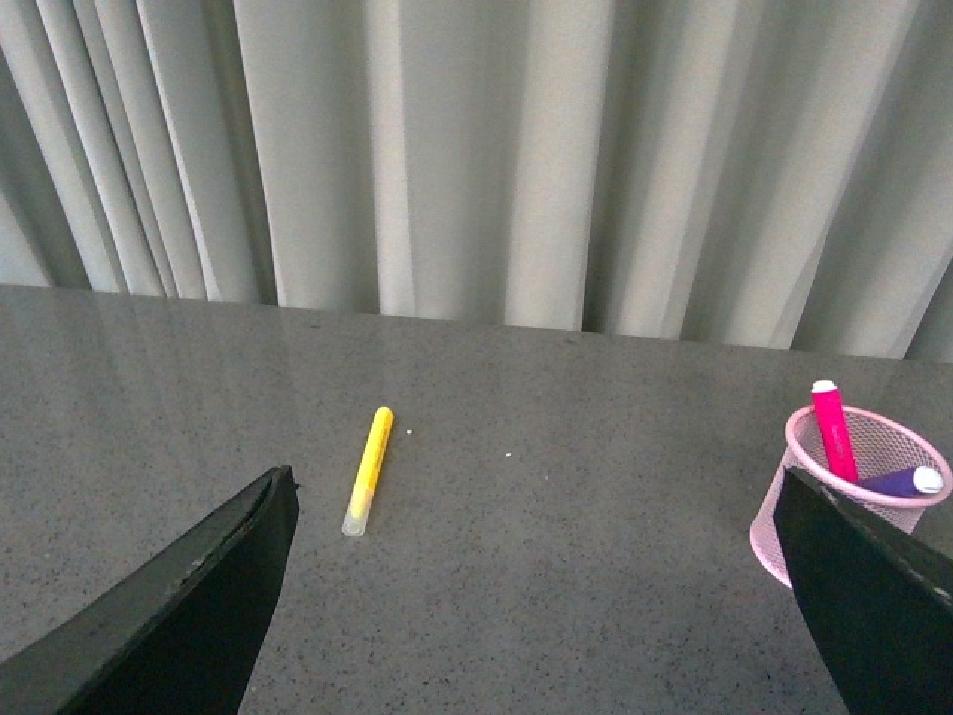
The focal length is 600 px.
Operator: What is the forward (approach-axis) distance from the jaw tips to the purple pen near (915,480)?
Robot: 7.0 inches
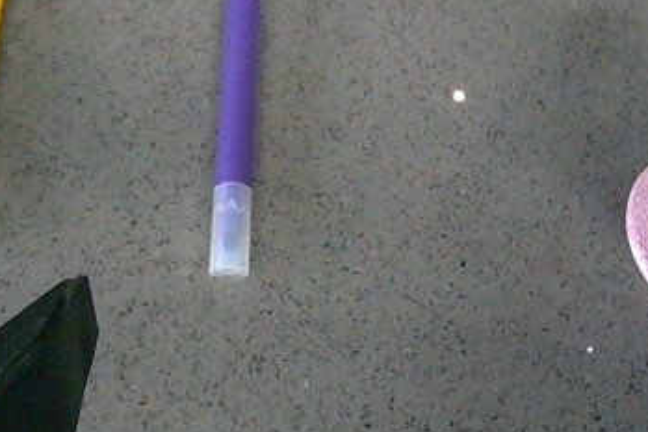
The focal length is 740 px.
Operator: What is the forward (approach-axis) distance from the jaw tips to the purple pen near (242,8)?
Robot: 9.4 inches
